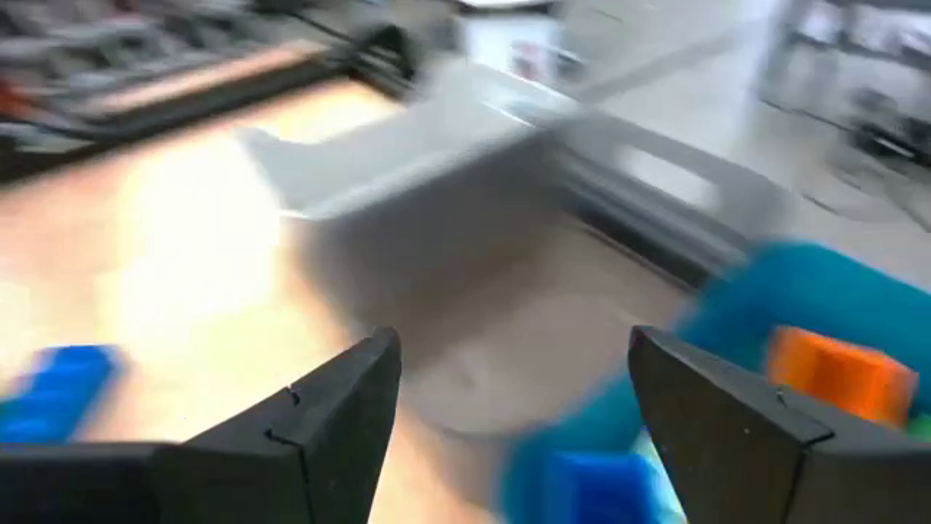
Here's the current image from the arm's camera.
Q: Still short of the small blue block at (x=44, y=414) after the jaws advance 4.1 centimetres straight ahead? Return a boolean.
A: true
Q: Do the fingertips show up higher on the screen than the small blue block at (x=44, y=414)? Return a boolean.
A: True.
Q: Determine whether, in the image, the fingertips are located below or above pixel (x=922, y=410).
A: In the image, the fingertips are above pixel (x=922, y=410).
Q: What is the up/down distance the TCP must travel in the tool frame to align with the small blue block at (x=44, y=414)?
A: Shift 9.5 centimetres down to line up.
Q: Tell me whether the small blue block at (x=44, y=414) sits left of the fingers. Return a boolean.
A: true
